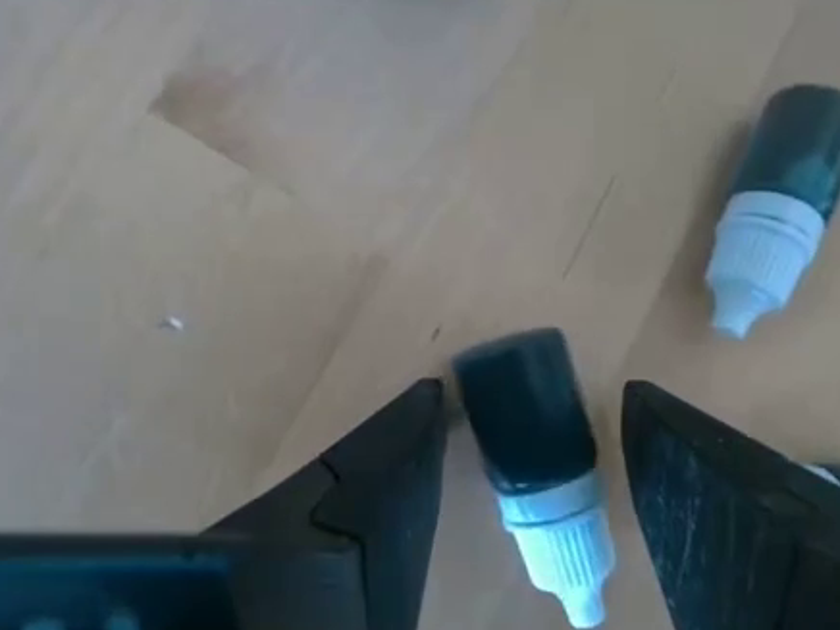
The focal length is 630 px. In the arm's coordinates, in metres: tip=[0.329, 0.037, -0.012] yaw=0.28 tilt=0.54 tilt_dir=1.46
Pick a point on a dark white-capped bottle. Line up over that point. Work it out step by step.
Dark white-capped bottle: pixel (526, 422)
Going straight down, the gripper lands at: (527, 429)
Error right in the picture ≈ -0.006 m
Error up in the picture ≈ 0.002 m
Picture right, in the arm's axes = (cos(yaw), sin(yaw)) = (cos(0.28), sin(0.28)) = (0.961, 0.276)
Picture up, in the arm's axes = (-sin(yaw), cos(yaw)) = (-0.276, 0.961)
Move = error right * picture right + error up * picture up = -0.006 * (0.961, 0.276) + 0.002 * (-0.276, 0.961) = (-0.006, 0.000) m
Target = tip + move = (0.329, 0.037) + (-0.006, 0.000) = (0.323, 0.037) m
Distance to move = sqrt((-0.006)^2 + 0.000^2) = 0.006 m
Already lined up (within 0.02 m)? 0.006 < 0.02, so yes
